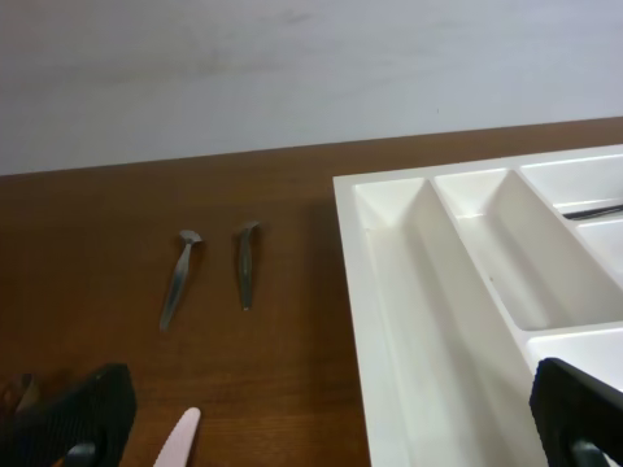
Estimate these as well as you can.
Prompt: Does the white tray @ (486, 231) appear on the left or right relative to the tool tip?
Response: That's right.

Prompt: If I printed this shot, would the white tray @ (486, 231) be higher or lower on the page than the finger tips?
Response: The white tray @ (486, 231) is higher in the shot.

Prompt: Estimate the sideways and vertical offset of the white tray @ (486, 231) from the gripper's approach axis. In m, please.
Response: You'd move 0.146 m right and 0.106 m down.

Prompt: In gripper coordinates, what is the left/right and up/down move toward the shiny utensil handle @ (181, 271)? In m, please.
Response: You'd move 0.145 m left and 0.132 m down.

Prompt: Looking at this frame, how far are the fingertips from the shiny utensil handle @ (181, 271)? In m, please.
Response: 0.330 m from the fingertips.

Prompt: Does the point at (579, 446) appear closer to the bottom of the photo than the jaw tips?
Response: Yes.

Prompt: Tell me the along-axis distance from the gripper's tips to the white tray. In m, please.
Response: About 0.301 m.

